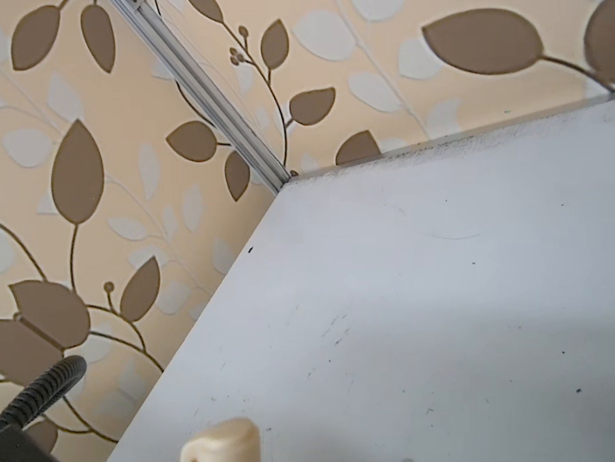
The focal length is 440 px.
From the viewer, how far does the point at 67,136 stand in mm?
643

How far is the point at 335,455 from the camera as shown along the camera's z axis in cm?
37.0

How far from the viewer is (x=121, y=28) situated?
28.03 inches

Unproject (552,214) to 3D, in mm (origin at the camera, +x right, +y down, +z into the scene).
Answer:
(197, -10, 415)

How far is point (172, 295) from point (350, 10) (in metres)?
0.487

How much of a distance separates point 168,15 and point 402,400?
644mm

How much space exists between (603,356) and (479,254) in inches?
5.30

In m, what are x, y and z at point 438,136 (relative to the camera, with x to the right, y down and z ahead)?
(0.163, -0.113, 0.633)

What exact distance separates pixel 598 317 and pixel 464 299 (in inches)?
3.72

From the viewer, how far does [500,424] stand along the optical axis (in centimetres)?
31.6

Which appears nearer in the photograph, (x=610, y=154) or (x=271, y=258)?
(x=610, y=154)

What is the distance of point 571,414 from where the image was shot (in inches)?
11.77

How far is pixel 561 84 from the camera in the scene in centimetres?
51.4

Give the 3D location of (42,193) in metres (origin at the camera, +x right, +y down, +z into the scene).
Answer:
(-0.406, -0.055, 0.613)

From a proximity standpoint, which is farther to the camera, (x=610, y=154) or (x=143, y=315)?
(x=143, y=315)

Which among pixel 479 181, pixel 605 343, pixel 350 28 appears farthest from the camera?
pixel 350 28

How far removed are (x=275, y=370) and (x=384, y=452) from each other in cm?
17.0

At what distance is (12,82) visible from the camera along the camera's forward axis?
59.6 cm

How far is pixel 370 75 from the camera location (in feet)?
2.009

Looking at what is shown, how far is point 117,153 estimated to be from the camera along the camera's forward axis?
2.278 feet

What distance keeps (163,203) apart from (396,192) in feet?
1.287

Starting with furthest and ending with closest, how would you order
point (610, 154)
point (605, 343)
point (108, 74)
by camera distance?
point (108, 74) → point (610, 154) → point (605, 343)

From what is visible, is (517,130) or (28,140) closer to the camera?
(517,130)
